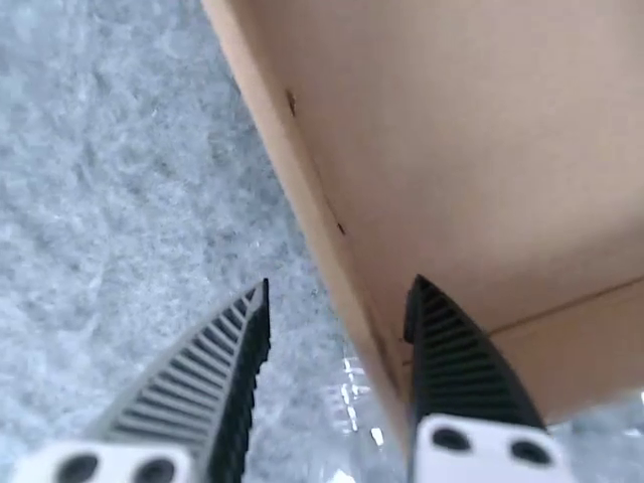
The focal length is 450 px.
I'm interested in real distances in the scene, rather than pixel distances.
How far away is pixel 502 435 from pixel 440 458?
0.038 ft

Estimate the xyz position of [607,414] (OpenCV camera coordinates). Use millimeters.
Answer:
(98, 57, 155)

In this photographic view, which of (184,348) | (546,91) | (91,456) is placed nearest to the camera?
(91,456)

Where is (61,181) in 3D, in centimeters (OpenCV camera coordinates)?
(-8.9, -2.2, 15.7)

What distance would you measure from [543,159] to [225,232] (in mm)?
108

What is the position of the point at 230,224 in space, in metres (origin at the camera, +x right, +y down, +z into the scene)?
(-0.031, -0.007, 0.153)

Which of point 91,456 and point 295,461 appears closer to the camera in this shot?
point 91,456

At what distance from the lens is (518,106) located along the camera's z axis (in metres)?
0.15

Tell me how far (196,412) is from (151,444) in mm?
11

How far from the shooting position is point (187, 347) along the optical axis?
0.337 feet

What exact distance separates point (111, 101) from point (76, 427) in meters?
0.12

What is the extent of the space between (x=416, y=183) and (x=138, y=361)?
0.380 feet

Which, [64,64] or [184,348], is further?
[64,64]

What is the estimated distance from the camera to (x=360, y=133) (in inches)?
5.95

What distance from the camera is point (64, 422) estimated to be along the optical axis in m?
0.17

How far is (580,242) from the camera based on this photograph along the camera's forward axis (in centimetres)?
15.3

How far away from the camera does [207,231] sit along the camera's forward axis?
15.4 cm

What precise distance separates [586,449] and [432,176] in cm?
10.8

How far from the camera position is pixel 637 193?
14.8 centimetres

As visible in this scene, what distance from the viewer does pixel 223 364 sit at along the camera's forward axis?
3.89 inches

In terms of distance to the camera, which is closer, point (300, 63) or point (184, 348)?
point (184, 348)

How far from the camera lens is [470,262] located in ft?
0.52

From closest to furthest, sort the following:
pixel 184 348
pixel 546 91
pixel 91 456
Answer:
1. pixel 91 456
2. pixel 184 348
3. pixel 546 91
